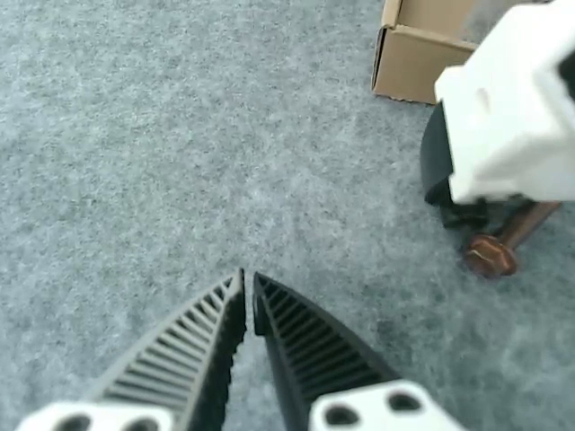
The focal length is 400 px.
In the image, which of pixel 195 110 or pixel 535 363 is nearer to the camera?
pixel 535 363

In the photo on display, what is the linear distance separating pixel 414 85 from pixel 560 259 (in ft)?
0.34

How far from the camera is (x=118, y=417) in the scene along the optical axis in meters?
0.07

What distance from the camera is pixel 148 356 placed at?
0.301 feet

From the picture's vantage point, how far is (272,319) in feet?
0.35

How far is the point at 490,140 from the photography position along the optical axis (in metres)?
0.12

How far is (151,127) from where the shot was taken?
0.704 feet

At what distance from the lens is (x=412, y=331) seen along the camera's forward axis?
6.48 inches

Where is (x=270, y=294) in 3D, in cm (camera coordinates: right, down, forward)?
(-0.5, 2.2, 11.9)

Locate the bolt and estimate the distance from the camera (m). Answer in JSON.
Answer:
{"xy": [503, 245], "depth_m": 0.160}

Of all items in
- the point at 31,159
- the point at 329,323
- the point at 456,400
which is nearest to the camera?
the point at 329,323

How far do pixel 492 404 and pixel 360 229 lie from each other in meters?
0.08

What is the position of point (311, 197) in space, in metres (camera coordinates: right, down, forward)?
(0.011, -0.011, 0.192)

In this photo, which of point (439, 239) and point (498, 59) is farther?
point (439, 239)

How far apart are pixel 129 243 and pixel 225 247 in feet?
0.15

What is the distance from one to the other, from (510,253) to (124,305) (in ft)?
0.53

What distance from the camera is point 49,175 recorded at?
209 millimetres

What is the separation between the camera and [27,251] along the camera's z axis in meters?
0.19
